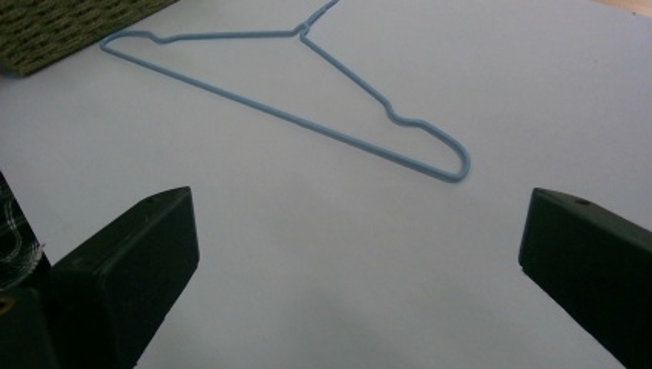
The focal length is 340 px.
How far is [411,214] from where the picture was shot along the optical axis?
0.737ft

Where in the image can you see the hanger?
(308, 108)

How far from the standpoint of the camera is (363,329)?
189 millimetres

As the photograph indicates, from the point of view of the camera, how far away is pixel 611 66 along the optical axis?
0.280 m

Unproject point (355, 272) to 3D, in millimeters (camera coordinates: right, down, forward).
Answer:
(19, 55, 207)

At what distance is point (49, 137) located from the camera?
29.3 centimetres

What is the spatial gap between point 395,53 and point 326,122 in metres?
0.106

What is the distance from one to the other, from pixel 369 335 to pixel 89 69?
0.369 m

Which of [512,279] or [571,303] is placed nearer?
[571,303]

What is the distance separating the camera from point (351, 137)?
10.26 inches

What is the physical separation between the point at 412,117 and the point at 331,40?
0.127 metres

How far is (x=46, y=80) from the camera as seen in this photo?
0.336 meters

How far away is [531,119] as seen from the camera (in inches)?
10.15

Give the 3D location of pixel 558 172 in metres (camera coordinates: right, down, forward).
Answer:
(0.162, -0.008, 0.230)

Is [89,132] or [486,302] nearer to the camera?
[486,302]

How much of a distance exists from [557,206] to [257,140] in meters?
0.225

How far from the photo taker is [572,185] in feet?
0.735

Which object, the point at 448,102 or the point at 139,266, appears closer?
the point at 139,266
